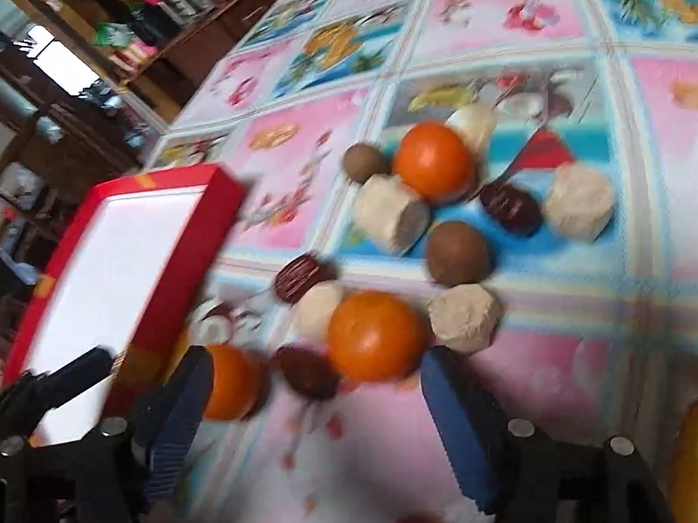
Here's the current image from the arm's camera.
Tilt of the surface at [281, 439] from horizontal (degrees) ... 0
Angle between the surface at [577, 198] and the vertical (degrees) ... 81
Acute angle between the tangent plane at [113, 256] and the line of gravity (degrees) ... 87
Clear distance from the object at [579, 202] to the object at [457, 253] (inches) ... 0.9
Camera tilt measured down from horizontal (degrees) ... 47
